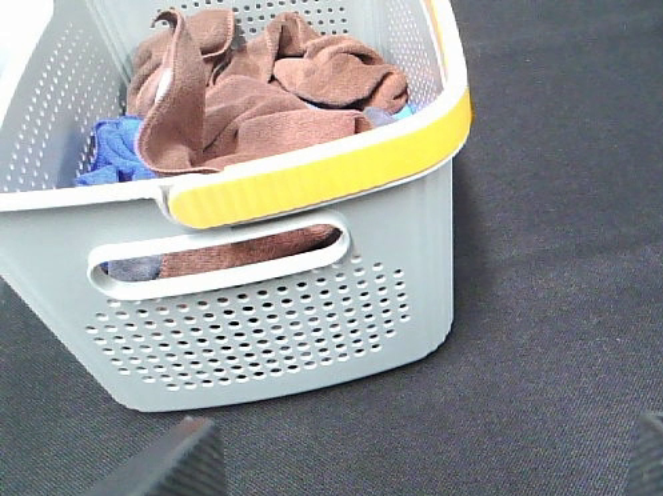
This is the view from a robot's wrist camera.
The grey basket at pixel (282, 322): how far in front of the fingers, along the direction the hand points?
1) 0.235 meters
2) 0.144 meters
1) 0.235 meters
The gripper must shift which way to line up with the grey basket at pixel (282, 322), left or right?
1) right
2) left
2) left
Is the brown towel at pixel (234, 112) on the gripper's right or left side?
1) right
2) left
2) left
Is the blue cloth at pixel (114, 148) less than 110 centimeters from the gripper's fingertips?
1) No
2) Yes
2) Yes
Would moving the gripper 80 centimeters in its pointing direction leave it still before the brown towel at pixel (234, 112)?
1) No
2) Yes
1) No
